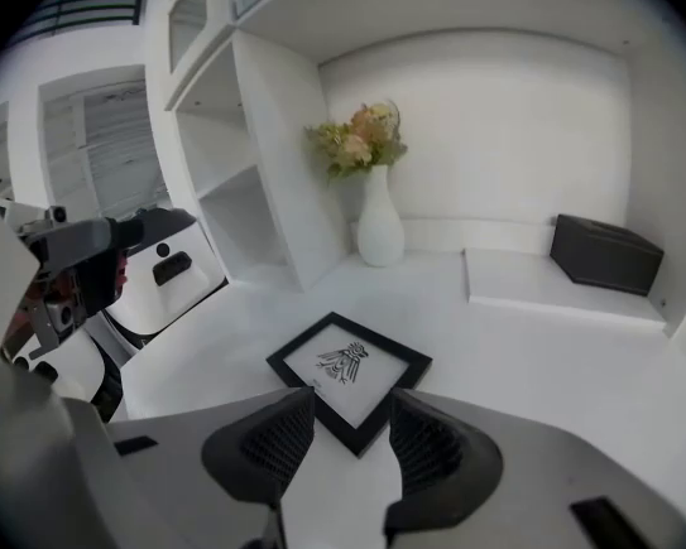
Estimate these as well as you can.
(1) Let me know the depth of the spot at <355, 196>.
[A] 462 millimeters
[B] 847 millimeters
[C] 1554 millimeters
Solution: [A]
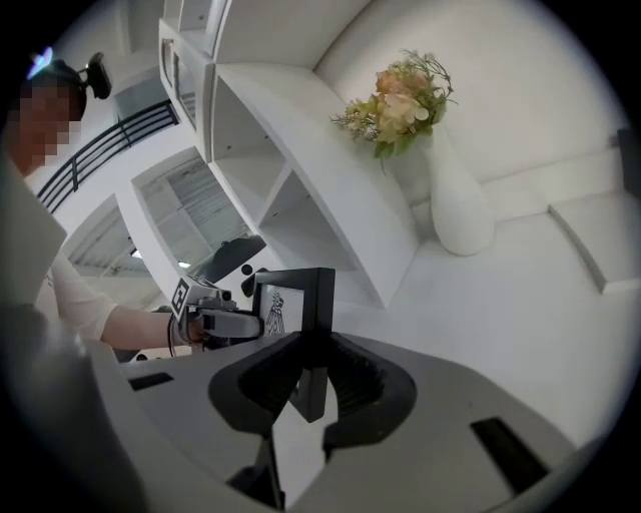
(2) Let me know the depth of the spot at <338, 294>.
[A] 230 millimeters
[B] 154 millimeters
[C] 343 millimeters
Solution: [C]
